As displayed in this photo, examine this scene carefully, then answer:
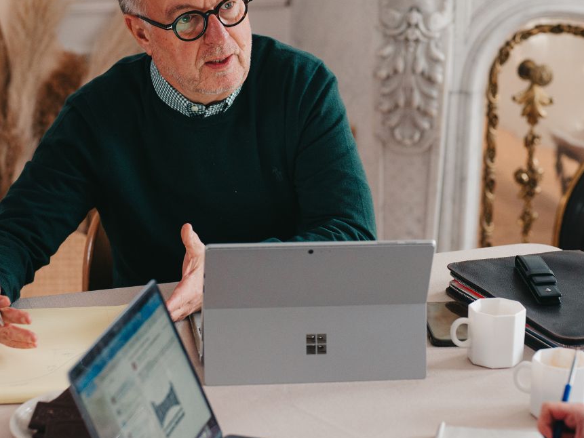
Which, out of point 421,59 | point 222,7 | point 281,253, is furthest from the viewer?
point 421,59

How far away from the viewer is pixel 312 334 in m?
1.49

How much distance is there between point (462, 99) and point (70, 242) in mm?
1085

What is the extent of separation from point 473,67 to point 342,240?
4.14 ft

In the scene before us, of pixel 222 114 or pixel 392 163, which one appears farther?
pixel 392 163

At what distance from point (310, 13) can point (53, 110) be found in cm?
76

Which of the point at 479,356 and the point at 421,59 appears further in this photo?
the point at 421,59

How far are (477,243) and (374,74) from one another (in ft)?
2.01

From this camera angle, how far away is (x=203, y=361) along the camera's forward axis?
1.50m

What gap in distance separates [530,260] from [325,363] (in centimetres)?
43

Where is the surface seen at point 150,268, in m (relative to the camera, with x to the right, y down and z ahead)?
(-0.25, 0.09, 2.07)

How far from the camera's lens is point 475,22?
2.93m

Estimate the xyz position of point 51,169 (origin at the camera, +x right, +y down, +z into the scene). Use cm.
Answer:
(-40, -8, 196)

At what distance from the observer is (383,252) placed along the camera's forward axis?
1.46 meters

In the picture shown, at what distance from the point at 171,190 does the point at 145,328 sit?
802mm

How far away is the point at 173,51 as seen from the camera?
1.89 metres

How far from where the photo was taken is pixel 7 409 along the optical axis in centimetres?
143

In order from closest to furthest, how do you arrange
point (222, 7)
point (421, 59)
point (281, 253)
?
point (281, 253), point (222, 7), point (421, 59)

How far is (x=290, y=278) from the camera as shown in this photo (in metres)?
1.47

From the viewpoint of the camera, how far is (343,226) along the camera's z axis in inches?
74.7

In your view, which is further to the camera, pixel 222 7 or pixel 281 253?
pixel 222 7

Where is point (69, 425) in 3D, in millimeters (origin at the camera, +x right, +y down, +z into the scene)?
(-251, 234, 1323)

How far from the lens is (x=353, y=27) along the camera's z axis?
300 cm
